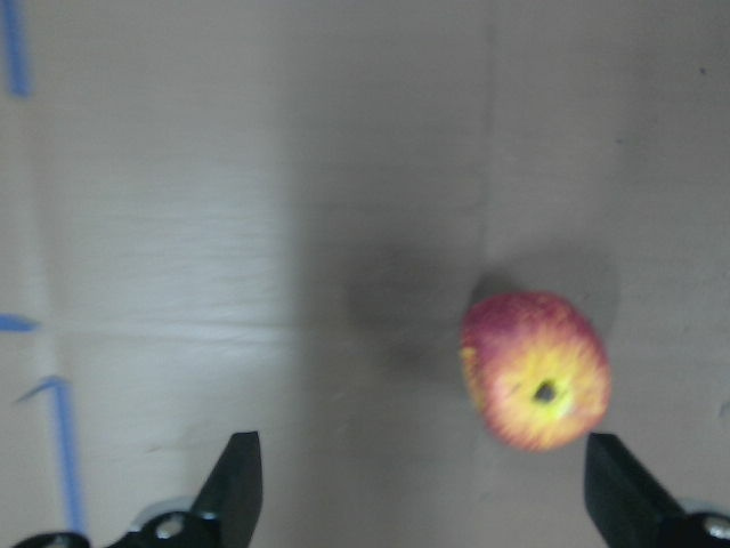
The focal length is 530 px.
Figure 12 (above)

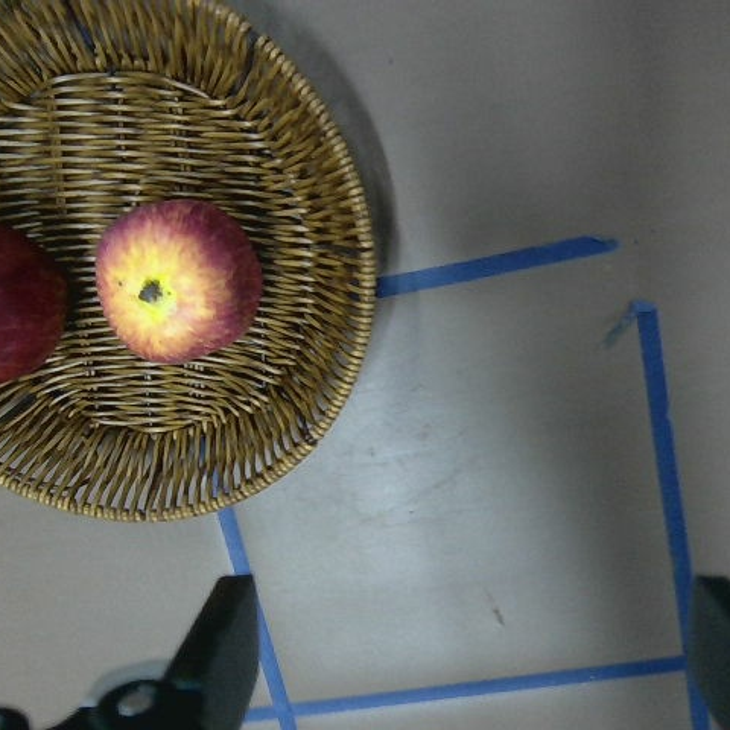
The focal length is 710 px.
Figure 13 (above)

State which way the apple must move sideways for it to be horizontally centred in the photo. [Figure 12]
Left
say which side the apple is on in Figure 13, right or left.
Left
